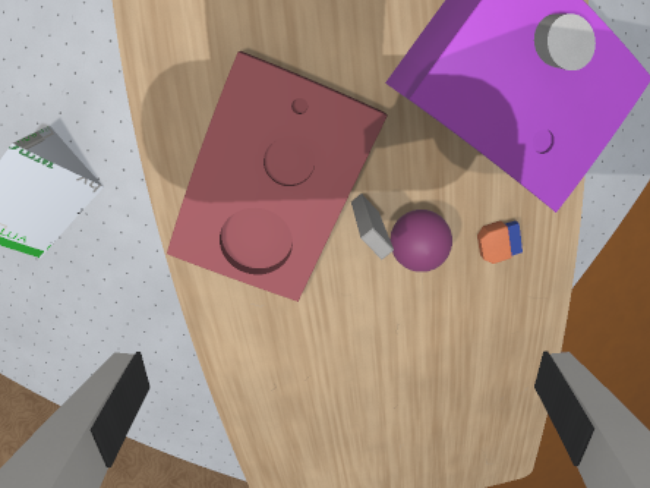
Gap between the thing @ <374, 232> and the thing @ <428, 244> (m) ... 0.008
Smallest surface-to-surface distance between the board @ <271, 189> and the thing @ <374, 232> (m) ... 0.006
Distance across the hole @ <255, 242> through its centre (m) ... 0.047
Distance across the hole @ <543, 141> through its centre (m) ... 0.013
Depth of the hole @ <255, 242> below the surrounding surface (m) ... 0.009
